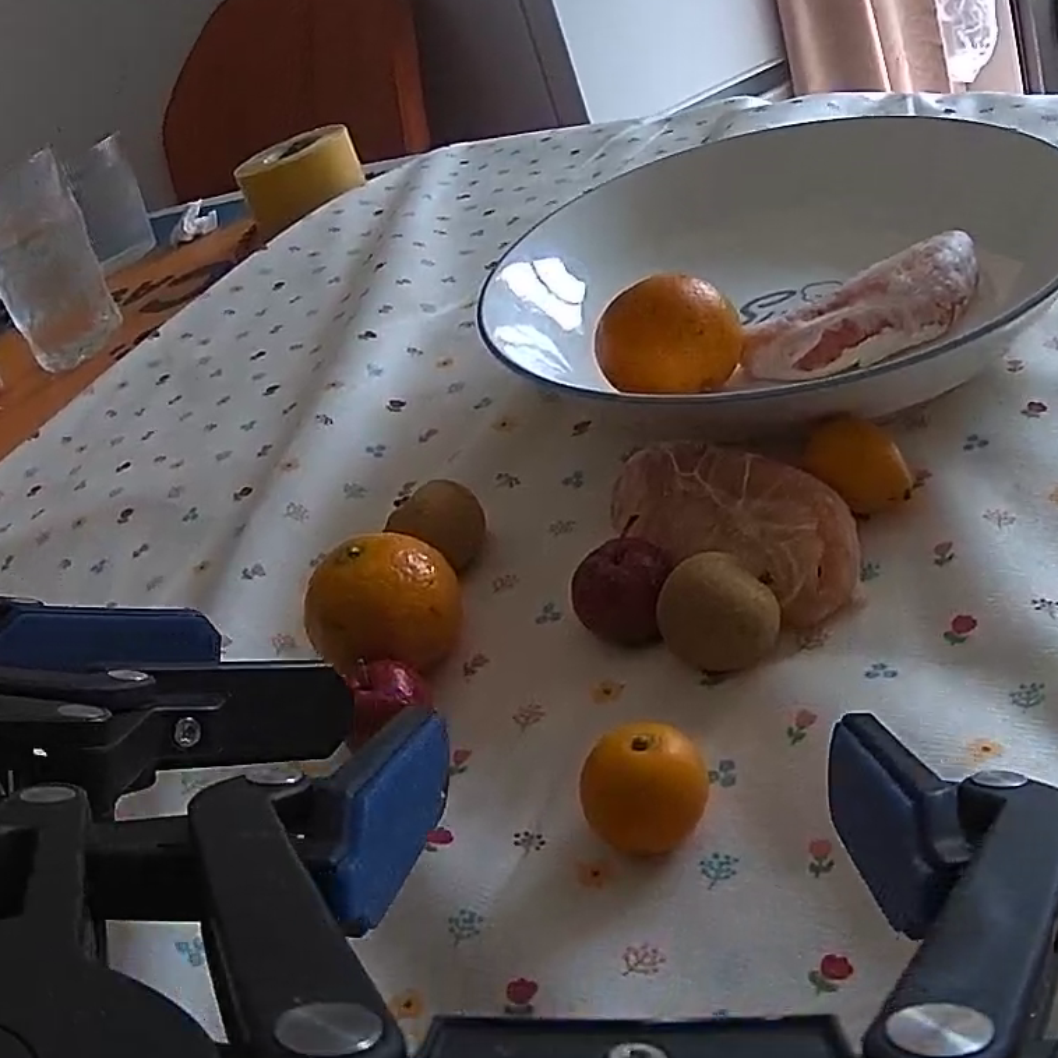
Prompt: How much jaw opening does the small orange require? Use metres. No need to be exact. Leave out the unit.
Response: 0.03

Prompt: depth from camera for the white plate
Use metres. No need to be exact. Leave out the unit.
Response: 0.40

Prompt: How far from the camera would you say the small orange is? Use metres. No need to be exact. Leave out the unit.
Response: 0.19

